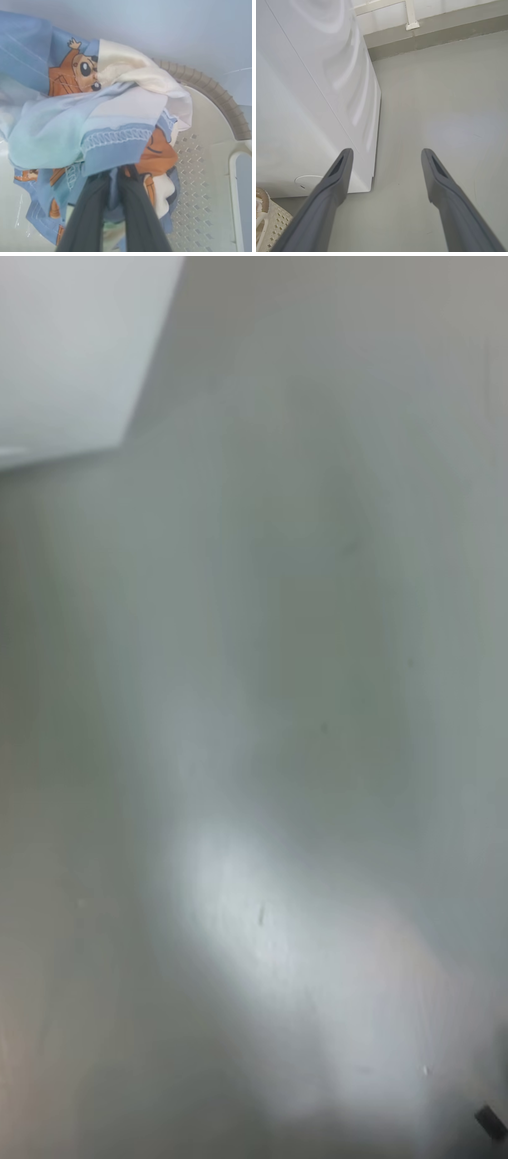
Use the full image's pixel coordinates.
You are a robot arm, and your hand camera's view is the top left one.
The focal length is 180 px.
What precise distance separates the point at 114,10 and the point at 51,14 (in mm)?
42

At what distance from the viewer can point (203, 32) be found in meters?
0.132

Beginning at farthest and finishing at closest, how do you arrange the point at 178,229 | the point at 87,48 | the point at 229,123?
the point at 178,229
the point at 229,123
the point at 87,48

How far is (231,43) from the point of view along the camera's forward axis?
0.145m

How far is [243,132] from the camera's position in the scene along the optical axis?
145 millimetres

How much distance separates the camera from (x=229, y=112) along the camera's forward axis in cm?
14.8

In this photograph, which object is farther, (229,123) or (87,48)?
(229,123)

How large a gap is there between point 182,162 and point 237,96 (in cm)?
14.4

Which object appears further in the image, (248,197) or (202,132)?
(248,197)

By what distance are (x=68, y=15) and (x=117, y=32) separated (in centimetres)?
3.6

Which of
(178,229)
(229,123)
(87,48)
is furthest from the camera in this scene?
(178,229)

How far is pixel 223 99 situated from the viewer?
0.145 metres

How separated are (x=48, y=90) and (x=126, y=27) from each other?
0.233 feet

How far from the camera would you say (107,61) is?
0.104 m

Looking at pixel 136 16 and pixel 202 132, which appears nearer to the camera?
pixel 136 16

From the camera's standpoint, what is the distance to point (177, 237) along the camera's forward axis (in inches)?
8.13

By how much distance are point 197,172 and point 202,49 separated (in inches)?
4.98

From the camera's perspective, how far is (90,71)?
0.348 feet

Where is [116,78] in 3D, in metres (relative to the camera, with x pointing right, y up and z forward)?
(-0.006, 0.029, 0.109)

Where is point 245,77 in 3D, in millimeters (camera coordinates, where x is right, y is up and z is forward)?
(139, 57, 208)

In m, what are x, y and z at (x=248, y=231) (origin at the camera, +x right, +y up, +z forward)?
(0.179, -0.154, 0.261)

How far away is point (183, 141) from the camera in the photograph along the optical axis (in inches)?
8.24
